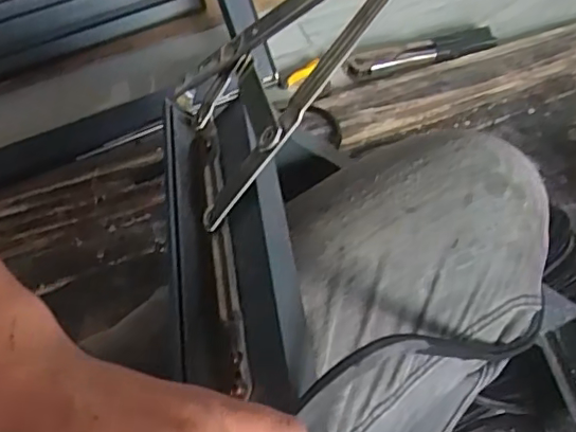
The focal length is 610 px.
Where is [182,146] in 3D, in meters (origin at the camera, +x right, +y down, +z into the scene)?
(-0.065, -0.043, 0.377)

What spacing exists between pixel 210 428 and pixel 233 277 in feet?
0.379

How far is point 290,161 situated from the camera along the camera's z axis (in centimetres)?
39.7

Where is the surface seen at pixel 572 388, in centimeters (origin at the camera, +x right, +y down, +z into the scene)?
(27.9, 16.9, 60.2)

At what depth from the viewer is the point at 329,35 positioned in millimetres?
1011

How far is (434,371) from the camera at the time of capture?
335mm

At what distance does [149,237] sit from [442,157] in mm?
522

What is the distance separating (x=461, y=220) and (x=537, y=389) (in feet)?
1.282

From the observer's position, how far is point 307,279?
1.050ft

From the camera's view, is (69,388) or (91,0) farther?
(91,0)

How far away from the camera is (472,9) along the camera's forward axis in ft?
3.448

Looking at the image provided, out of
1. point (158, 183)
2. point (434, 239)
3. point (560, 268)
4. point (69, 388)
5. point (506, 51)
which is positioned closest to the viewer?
point (69, 388)

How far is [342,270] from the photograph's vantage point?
321mm

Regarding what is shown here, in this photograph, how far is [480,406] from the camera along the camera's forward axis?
0.626 meters

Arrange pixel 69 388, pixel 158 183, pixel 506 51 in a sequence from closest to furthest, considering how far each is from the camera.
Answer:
pixel 69 388, pixel 158 183, pixel 506 51

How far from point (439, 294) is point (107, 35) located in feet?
2.866

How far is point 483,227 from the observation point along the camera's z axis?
332 mm

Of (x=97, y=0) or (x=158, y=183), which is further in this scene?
(x=97, y=0)

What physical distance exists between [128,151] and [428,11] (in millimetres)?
566

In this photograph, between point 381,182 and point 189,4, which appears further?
point 189,4

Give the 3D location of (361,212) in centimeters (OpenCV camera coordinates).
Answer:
(4.0, -0.2, 33.4)

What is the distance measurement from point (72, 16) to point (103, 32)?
0.058 meters

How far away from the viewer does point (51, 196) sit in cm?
84.3
